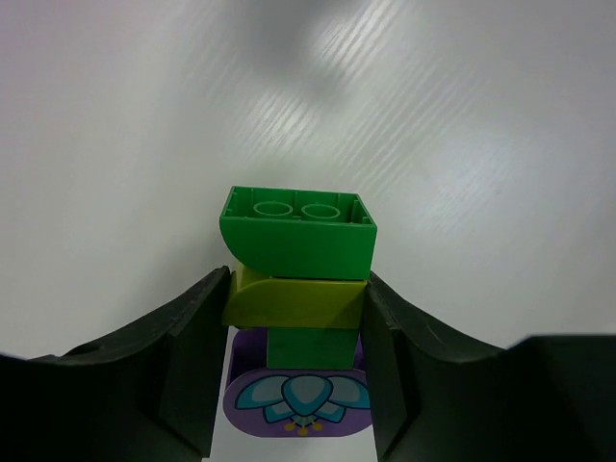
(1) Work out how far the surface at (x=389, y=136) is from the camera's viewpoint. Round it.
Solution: 19 centimetres
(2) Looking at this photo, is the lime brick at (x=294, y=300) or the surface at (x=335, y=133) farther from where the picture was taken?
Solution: The surface at (x=335, y=133)
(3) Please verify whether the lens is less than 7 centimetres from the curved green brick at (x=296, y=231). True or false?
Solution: False
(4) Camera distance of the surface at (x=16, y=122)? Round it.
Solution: 18 centimetres
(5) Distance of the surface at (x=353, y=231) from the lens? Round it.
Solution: 12 centimetres
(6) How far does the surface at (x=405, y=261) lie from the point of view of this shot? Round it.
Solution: 21 centimetres
